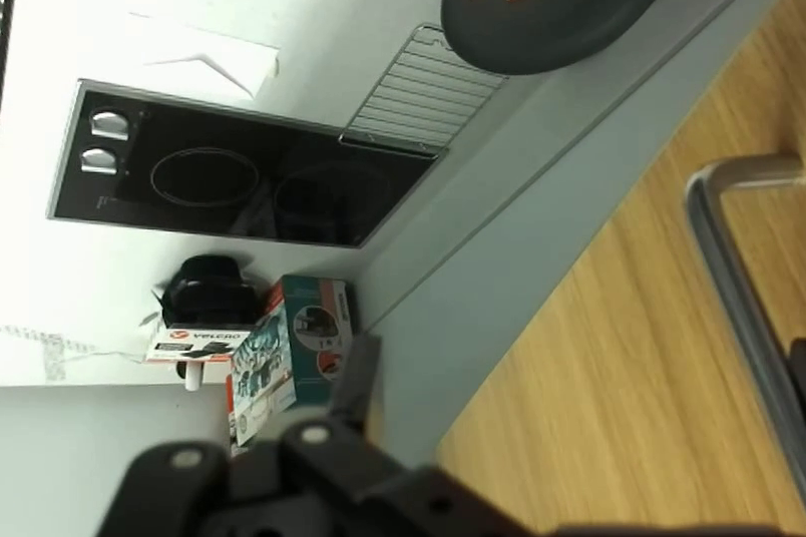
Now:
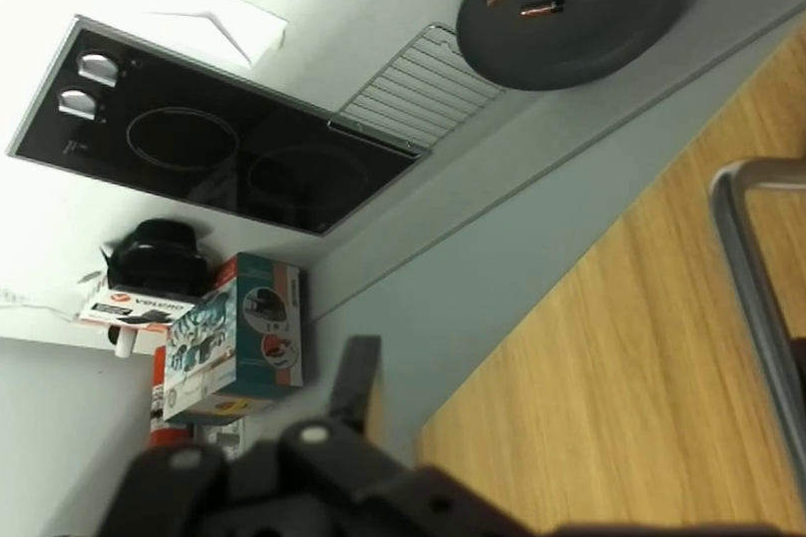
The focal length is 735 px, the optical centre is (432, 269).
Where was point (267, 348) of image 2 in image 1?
[322, 365]
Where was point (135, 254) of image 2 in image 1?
[185, 292]
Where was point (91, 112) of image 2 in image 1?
[113, 167]
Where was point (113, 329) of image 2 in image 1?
[180, 364]
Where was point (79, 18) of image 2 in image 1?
[82, 81]
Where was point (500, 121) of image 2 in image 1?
[511, 108]
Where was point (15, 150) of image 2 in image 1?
[53, 213]
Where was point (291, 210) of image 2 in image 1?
[328, 227]
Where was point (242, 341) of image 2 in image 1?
[297, 361]
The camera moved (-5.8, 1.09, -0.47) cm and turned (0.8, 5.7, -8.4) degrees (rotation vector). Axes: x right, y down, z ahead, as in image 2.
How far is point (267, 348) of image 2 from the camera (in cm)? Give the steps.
Match in image 1: (322, 365)
Lens distortion: small
With the camera's turn undone = (322, 365) rotated by (-0.8, -5.7, 8.4) degrees = (232, 355)
Shift in x = 232 - 267 = -35 px
Pixels from centre = 232 - 432 = -200 px
Depth = (focal length * move right - pixels from centre * move ahead) / shift = (735 * (-5.8) - (-200) * (-0.47)) / (-35) = (-4263 - 94) / (-35) = -4357 / (-35) = 124.5 cm
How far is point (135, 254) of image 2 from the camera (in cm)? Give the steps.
Match in image 1: (185, 292)
Lens distortion: small
With the camera's turn undone = (185, 292) rotated by (-0.8, -5.7, 8.4) degrees = (99, 260)
Shift in x = 99 - 135 = -36 px
Pixels from centre = 99 - 432 = -333 px
Depth = (focal length * move right - pixels from centre * move ahead) / shift = (735 * (-5.8) - (-333) * (-0.47)) / (-36) = (-4263 - 156.51) / (-36) = -4419.51 / (-36) = 122.8 cm
